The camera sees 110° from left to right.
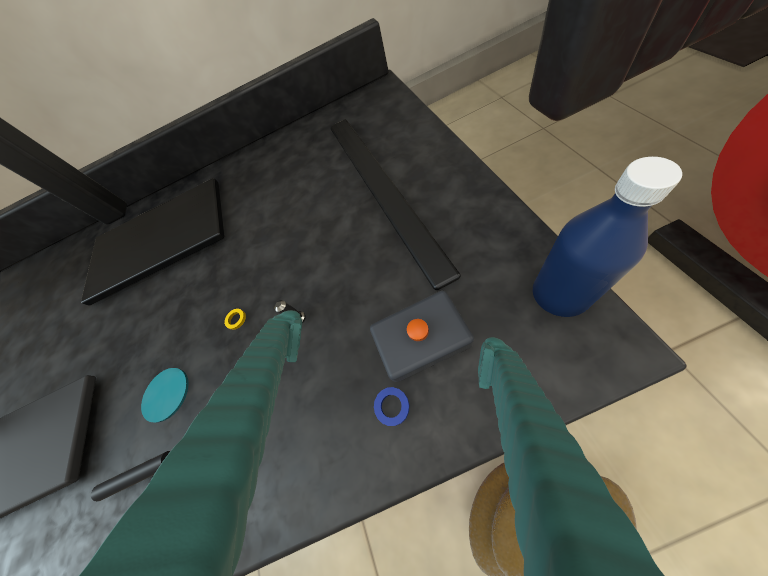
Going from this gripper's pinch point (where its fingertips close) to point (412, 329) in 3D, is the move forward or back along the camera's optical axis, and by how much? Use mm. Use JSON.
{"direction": "forward", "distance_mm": 78}

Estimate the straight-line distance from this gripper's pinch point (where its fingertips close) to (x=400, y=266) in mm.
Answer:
214

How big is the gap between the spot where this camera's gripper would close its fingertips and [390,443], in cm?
16.1

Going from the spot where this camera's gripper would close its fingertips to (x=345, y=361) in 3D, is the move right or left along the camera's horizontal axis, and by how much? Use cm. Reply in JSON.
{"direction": "left", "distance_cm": 6.7}

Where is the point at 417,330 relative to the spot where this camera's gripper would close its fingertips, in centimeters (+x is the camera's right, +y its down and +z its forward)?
(4.0, -0.4, 7.5)

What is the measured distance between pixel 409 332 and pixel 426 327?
0.024 meters

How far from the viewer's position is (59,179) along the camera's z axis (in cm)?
49.5

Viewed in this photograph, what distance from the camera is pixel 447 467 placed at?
33.7 cm

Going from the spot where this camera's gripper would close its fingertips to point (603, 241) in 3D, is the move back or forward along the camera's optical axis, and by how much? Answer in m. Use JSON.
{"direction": "back", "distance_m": 0.043}

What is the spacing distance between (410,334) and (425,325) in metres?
0.024

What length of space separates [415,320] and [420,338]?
0.086 ft

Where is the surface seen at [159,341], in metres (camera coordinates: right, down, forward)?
(-0.448, 0.107, 0.542)

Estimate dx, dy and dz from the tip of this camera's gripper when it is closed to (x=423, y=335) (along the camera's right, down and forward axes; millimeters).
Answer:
(47, 2, 72)

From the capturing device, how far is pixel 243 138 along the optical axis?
0.772 m

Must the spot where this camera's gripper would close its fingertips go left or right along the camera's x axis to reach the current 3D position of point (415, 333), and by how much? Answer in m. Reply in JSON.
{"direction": "right", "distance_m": 0.037}

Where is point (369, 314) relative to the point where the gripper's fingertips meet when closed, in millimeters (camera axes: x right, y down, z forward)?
(-31, -18, 160)

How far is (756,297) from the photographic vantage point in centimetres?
99.2

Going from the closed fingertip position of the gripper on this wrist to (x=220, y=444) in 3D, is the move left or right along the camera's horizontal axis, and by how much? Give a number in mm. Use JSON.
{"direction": "left", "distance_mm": 54}

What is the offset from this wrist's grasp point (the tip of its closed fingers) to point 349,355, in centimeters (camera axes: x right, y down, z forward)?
(-6.1, 4.5, 13.6)

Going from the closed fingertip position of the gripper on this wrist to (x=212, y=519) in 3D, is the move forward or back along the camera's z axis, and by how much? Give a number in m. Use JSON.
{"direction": "back", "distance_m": 0.240}
